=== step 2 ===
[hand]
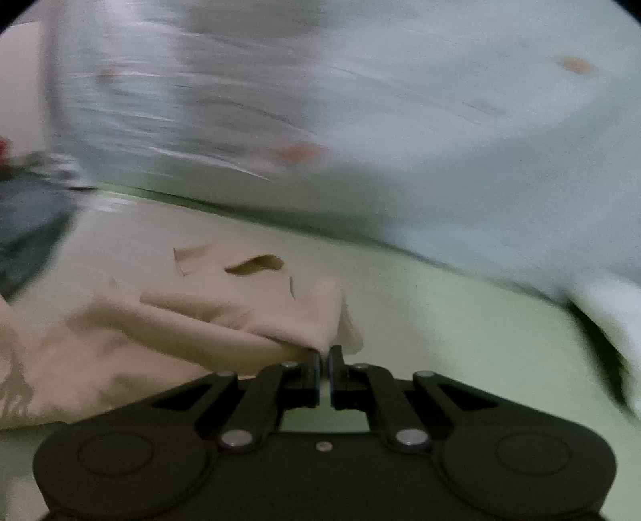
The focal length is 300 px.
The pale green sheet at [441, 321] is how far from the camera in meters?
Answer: 0.398
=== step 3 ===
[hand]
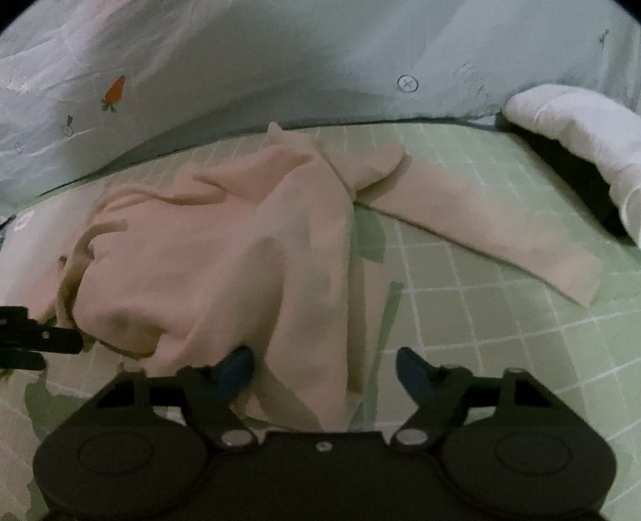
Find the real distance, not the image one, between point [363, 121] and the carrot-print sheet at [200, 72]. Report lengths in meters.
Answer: 0.247
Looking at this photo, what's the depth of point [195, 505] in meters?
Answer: 0.034
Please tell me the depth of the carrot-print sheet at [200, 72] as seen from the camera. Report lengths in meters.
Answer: 0.307
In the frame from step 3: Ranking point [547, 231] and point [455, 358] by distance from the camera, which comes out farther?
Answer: point [547, 231]
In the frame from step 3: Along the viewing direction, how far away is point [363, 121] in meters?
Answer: 0.394
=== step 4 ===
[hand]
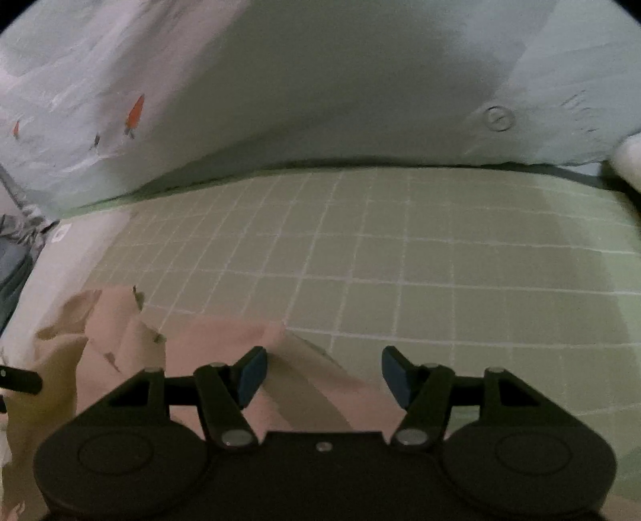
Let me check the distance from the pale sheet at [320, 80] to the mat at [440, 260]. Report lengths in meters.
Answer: 0.210
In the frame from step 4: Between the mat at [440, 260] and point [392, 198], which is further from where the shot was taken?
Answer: point [392, 198]
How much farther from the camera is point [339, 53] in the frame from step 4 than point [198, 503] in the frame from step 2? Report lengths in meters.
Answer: 0.187
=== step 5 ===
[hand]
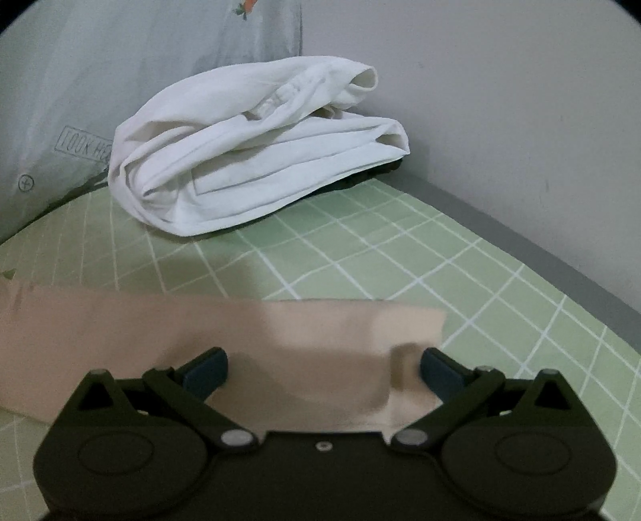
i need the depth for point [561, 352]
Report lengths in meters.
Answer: 0.147
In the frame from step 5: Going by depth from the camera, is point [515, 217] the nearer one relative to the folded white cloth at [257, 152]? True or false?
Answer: False.
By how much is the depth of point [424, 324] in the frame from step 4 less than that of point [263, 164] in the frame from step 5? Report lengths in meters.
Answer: 0.030
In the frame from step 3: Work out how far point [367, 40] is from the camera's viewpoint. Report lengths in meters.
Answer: 0.291
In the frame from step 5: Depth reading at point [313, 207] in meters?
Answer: 0.270
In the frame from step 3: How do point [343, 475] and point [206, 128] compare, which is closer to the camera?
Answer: point [343, 475]
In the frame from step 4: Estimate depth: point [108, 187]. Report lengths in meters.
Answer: 0.420
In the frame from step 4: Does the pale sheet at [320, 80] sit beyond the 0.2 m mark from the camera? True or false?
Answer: True.
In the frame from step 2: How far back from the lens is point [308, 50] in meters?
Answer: 0.359
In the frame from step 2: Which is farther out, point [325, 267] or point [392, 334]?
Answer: point [325, 267]
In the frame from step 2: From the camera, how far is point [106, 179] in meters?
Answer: 0.555
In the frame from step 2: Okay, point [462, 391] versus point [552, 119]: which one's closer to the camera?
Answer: point [462, 391]
